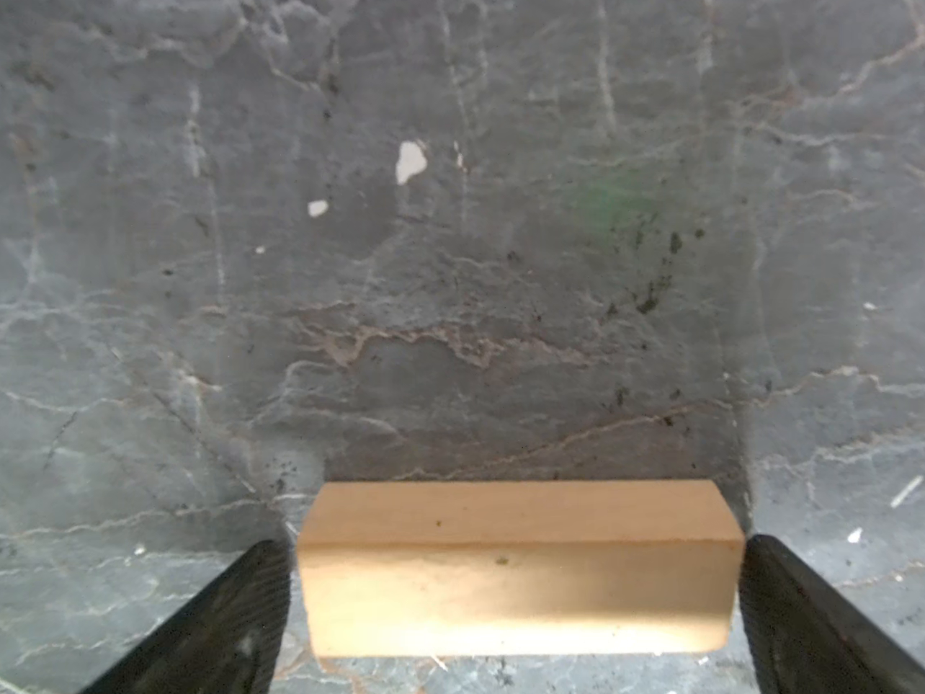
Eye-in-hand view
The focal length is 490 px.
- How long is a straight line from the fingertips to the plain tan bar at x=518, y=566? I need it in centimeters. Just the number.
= 1.6
